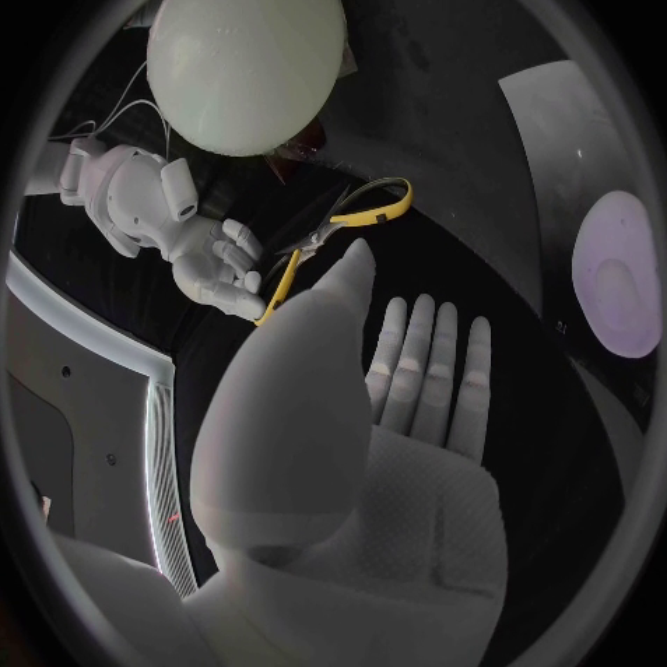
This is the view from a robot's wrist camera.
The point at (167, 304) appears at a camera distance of 1092 millimeters.
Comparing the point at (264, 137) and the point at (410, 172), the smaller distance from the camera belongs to the point at (264, 137).
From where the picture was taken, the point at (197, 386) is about 1047 millimeters away.
